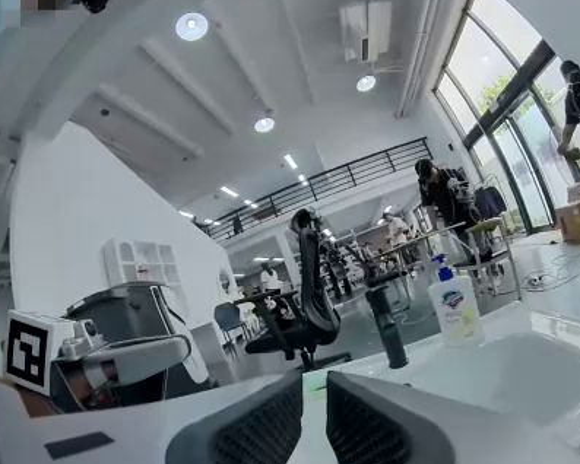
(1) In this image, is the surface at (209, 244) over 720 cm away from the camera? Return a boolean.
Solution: False
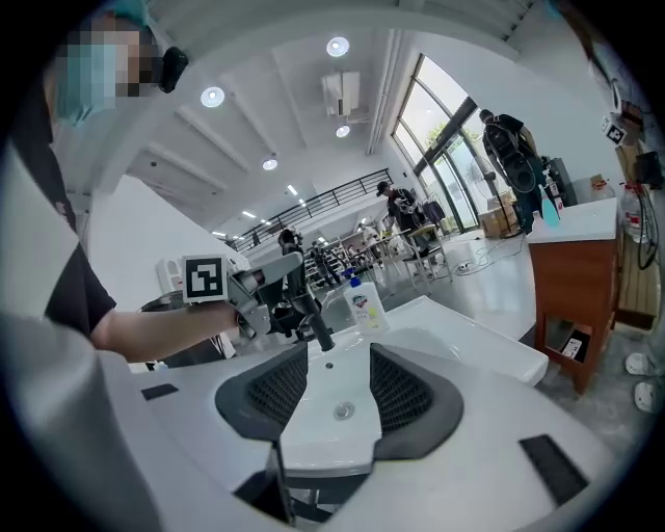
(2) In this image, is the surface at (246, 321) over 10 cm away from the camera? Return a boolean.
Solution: True
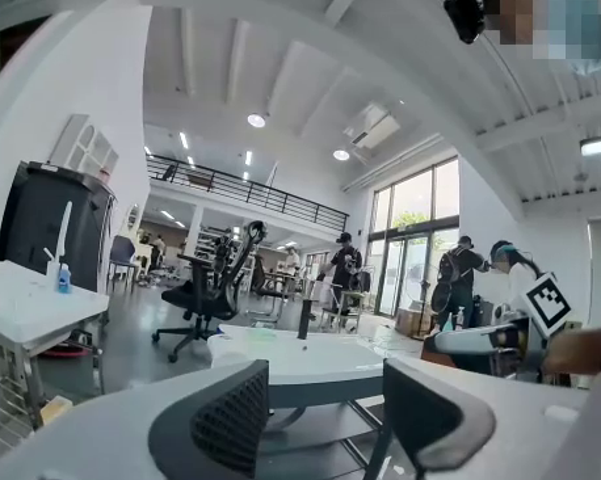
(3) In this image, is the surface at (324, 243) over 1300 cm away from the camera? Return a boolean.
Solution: False
